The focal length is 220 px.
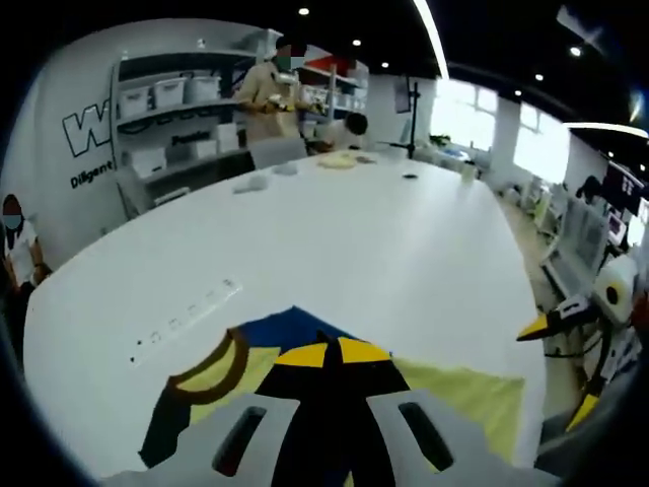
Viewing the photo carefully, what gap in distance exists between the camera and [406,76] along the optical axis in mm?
1234

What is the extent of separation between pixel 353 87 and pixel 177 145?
3650 mm

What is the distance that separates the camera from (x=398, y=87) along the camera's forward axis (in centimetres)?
156.0

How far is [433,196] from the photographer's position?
809mm

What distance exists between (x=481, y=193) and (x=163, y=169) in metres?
2.330

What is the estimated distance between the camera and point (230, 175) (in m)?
2.441

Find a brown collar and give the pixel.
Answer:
[215, 370]

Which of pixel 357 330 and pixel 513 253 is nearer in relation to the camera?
pixel 357 330

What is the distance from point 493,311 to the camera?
299 mm

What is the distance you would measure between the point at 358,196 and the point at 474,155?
5.393 m

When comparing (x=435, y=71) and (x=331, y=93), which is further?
(x=435, y=71)

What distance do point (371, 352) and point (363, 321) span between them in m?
0.223

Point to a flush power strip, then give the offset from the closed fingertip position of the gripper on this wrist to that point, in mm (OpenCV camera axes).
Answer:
(183,320), offset (-224, 69, 138)

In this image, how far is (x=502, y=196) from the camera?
3.985 metres

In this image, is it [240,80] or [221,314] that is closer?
[221,314]

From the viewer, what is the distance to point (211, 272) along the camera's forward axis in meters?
0.363

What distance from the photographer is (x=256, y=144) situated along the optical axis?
3.382 feet

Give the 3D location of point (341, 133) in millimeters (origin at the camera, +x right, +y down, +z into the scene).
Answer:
(117, -1097, 1962)

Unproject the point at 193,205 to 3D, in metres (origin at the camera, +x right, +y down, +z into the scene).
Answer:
(-0.467, -0.129, 0.626)
